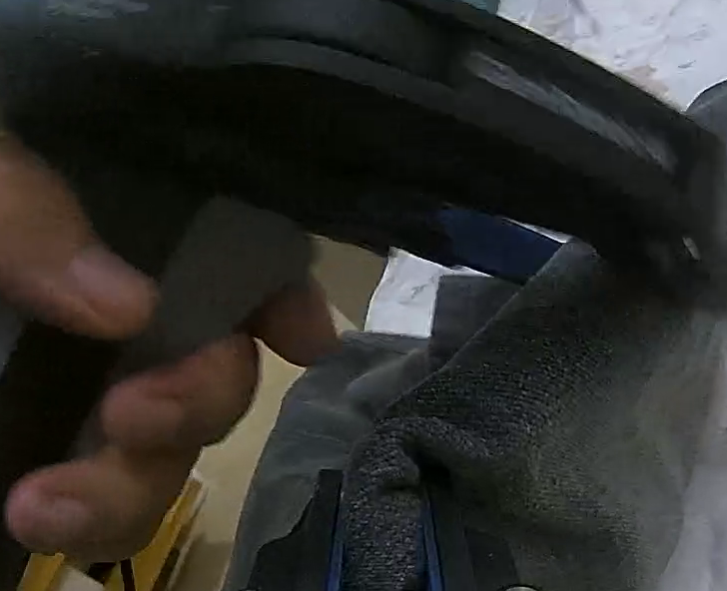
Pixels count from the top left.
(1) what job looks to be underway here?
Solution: Someone seems to be handling a piece of cloth or clothing with hand-held grippers.
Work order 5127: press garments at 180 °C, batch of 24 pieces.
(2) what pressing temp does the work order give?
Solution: The work order gives a pressing temperature of 180 °C.
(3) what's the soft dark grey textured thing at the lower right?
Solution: a piece of fabric or clothing
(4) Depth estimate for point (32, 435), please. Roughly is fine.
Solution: Approx. 10 cm
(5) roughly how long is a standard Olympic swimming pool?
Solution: 50 metres
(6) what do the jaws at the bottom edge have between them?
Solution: a fold of dark grey fabric
